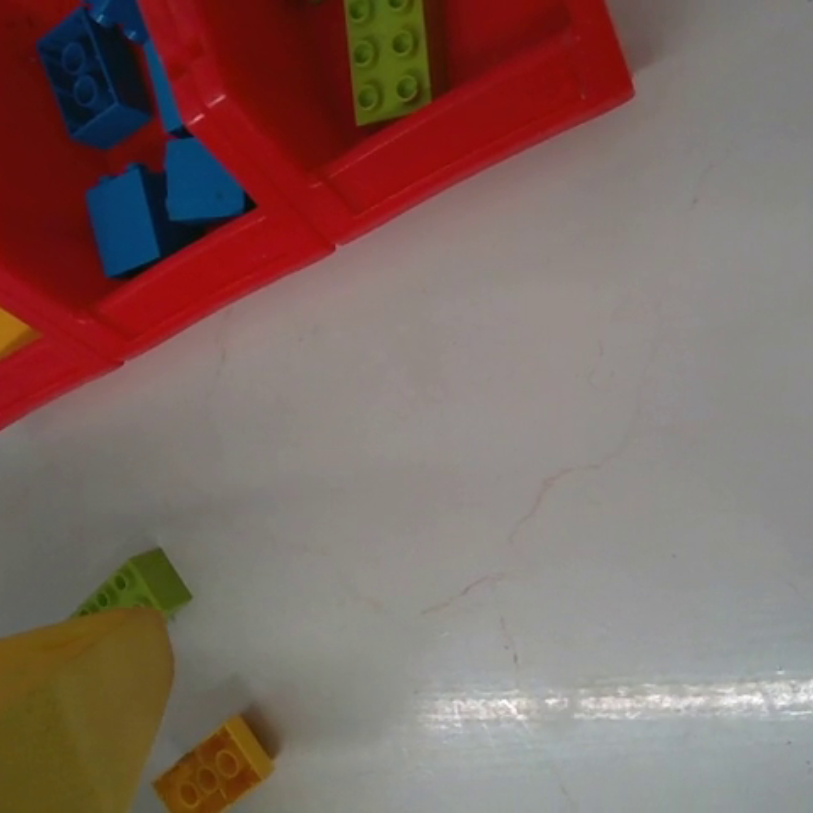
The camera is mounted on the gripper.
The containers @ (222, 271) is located 21.3 cm from the end effector's fingertips.
